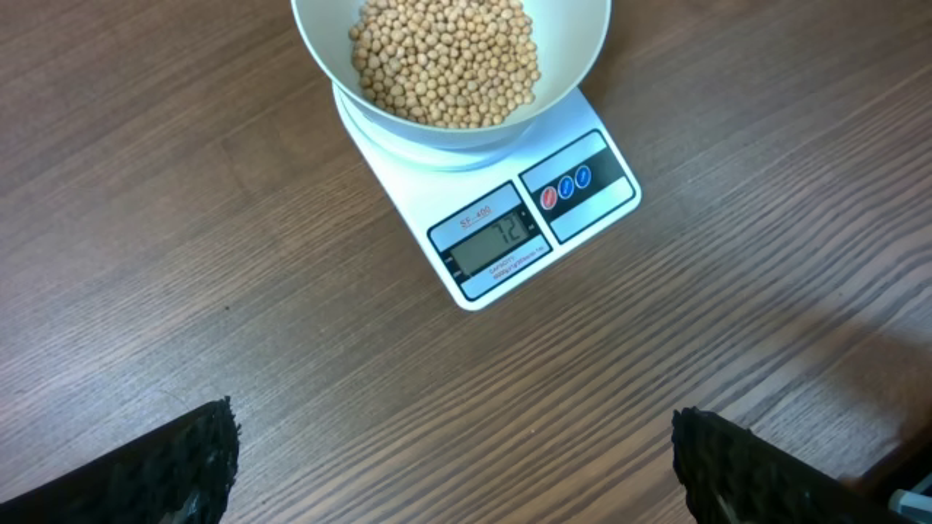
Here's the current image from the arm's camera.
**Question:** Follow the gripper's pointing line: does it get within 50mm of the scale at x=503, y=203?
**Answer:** yes

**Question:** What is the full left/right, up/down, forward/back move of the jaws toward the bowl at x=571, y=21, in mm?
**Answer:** right 62mm / up 78mm / forward 244mm

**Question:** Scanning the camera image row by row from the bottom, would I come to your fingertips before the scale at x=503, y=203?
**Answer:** yes

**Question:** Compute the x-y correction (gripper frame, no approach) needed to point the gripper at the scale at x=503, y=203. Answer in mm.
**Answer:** right 24mm / down 31mm

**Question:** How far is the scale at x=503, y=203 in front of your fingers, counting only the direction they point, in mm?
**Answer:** 230mm

